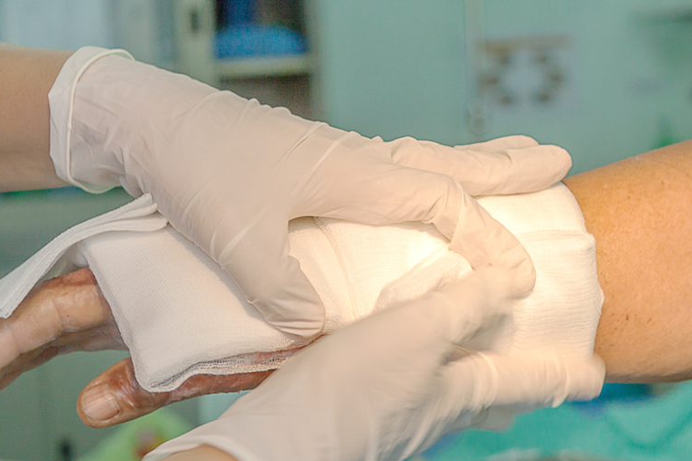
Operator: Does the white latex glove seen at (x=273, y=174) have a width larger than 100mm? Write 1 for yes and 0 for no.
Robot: 0
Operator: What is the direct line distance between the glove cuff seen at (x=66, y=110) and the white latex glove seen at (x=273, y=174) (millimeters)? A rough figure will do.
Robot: Best guess: 100mm.
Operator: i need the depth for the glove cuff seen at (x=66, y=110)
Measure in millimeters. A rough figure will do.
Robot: About 439mm from the camera.
